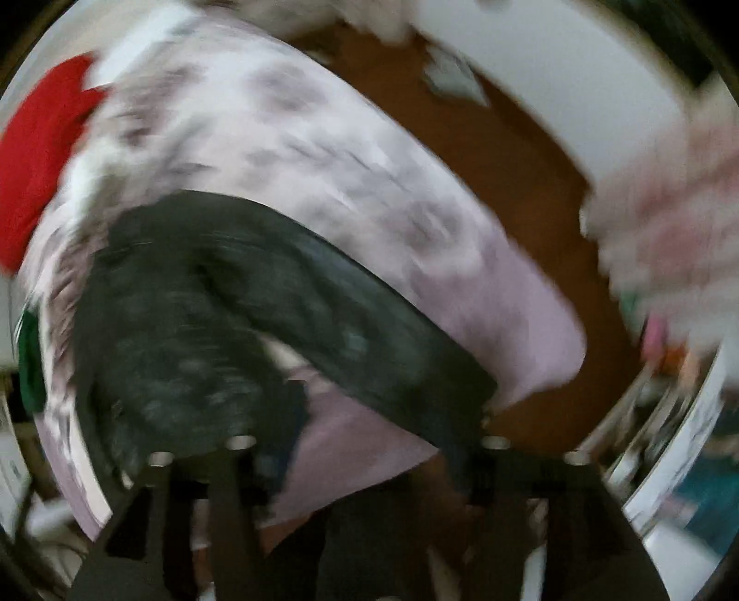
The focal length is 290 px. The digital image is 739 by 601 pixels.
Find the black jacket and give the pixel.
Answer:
[194,333]

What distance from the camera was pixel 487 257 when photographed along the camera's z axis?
0.849ft

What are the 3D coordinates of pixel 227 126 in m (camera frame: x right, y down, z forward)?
(-0.191, -0.247, 0.292)

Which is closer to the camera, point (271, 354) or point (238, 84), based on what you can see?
point (271, 354)

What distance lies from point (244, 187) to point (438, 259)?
0.743 ft

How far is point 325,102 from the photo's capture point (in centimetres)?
28.2

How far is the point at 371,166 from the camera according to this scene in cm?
26.8

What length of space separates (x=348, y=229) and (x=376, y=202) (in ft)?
0.129

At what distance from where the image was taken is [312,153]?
275 mm

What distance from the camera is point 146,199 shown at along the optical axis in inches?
11.49

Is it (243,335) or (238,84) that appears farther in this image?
(238,84)

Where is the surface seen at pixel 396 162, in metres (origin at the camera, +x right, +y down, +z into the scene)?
(0.031, -0.152, 0.266)

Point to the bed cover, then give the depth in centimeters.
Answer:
[323,153], 27.4 centimeters

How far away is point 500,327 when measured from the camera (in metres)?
0.253

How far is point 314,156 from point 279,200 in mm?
62

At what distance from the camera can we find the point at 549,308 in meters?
0.254

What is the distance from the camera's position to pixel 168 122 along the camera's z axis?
310mm

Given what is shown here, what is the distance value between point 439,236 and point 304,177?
154mm
